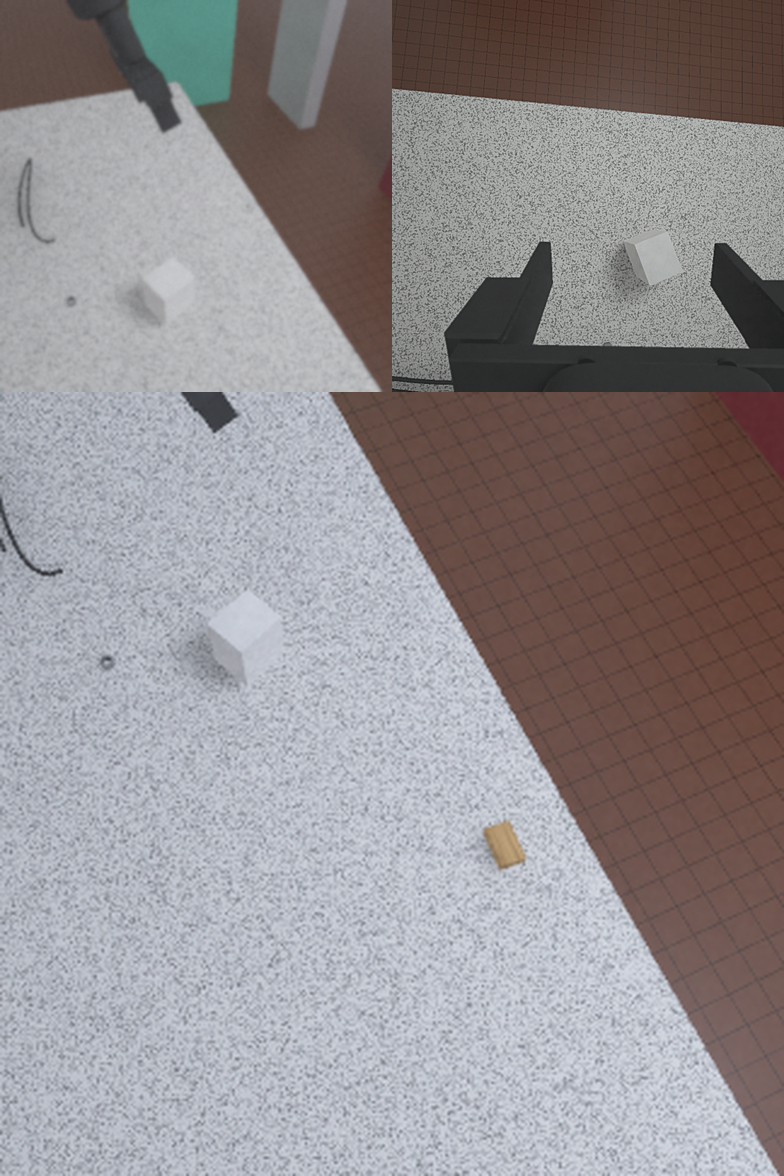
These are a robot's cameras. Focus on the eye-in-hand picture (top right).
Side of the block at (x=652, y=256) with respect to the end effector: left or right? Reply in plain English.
Horizontally, the block at (x=652, y=256) is offset from the gripper to the right.
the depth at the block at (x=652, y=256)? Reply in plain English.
The block at (x=652, y=256) sits 13.4 in from the camera.
